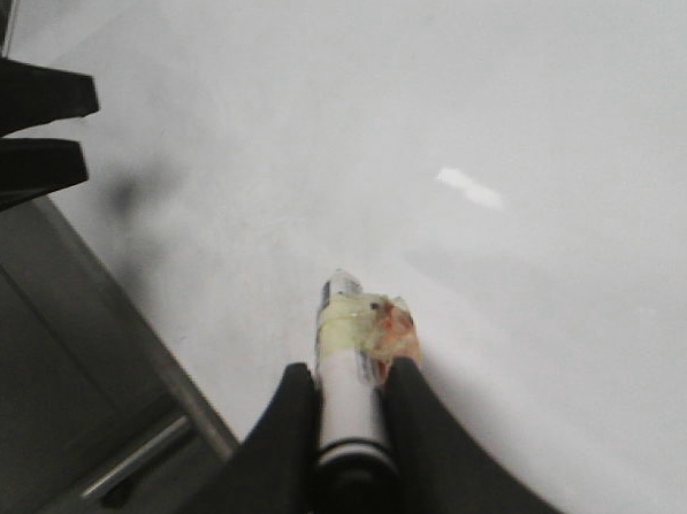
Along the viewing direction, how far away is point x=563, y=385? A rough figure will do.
8 inches from the camera.

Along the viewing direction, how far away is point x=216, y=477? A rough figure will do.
3 inches from the camera.

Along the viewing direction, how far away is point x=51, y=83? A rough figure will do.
12 inches from the camera.

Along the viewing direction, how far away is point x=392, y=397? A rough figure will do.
4 inches from the camera.

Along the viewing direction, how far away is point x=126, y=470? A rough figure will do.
52 inches from the camera.

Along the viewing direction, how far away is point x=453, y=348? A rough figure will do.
9 inches from the camera.

